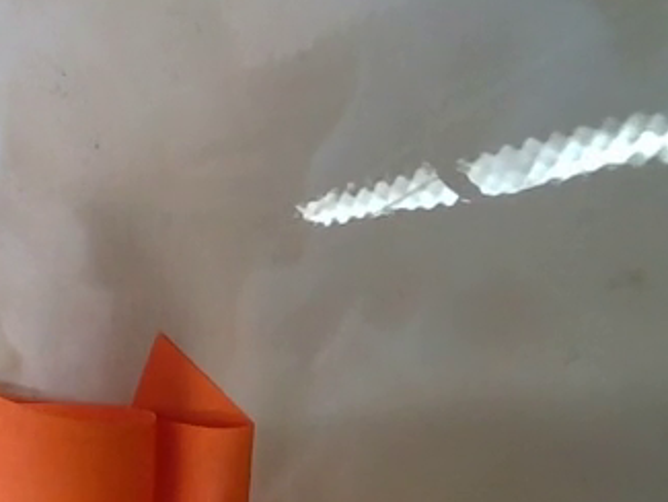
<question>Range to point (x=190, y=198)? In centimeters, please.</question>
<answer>roughly 8 cm</answer>
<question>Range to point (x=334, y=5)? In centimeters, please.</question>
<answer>roughly 6 cm</answer>
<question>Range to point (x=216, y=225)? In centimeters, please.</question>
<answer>roughly 8 cm</answer>
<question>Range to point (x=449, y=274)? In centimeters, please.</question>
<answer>roughly 6 cm</answer>
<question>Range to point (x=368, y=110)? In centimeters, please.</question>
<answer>roughly 7 cm</answer>
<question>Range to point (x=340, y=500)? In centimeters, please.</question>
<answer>roughly 8 cm</answer>
